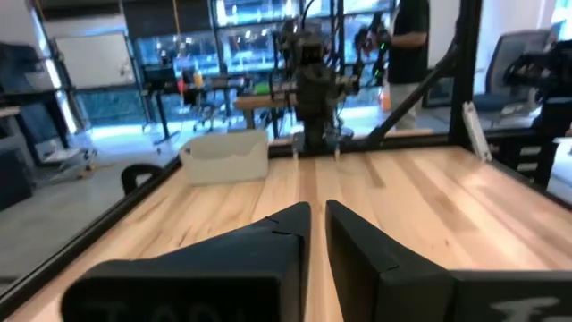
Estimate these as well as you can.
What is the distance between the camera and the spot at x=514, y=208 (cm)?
44.3 centimetres
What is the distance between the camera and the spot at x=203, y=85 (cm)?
385.1 centimetres
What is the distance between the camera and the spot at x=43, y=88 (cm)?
368.9 centimetres
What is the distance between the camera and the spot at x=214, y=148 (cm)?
74.7 centimetres
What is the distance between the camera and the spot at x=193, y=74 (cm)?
390.9 centimetres
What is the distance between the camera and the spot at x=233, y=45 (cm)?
400.3 centimetres
